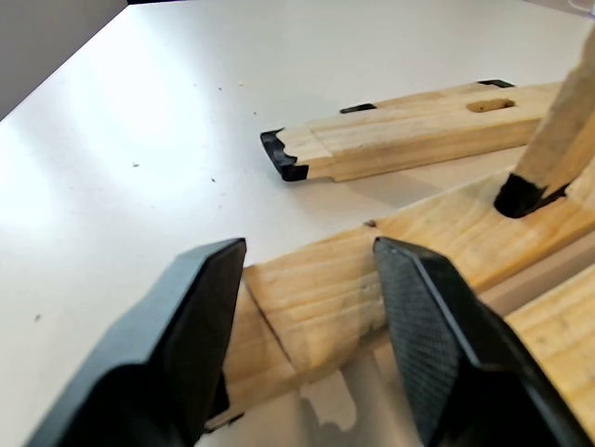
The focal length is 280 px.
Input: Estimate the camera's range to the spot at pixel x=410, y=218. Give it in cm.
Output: 12
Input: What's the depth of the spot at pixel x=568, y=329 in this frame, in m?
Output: 0.09
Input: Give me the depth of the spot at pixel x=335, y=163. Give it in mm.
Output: 153
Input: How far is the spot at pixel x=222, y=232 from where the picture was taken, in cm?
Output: 13
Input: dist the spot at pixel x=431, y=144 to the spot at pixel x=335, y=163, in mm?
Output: 58
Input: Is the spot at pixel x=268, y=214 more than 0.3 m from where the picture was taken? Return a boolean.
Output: False
